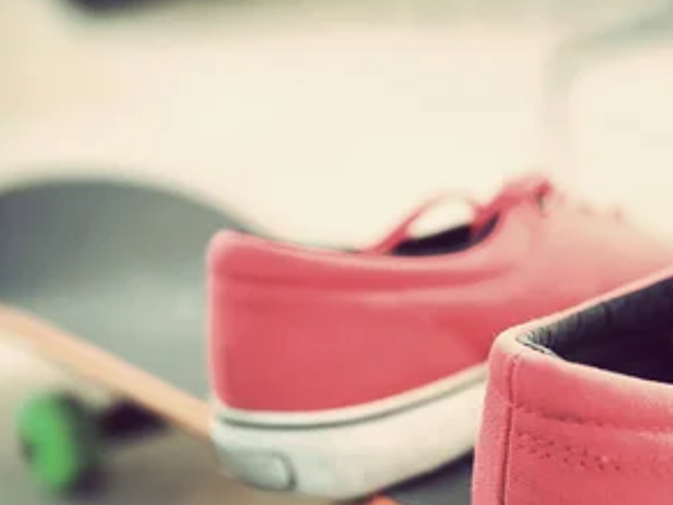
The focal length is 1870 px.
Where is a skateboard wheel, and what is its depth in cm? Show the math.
Location: (61, 441)
Edge pixels: (44, 395), (77, 492)
Span in pixels = √((77 − 44)² + (492 − 395)²) = 102 px
Physical span ≈ 5.5 cm
Depth = focal length × physical span / span in pixels = 1870 × 5.5 / 102 = 100.8 cm
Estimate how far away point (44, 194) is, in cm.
119.0
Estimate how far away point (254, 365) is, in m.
0.729
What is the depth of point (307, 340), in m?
0.721
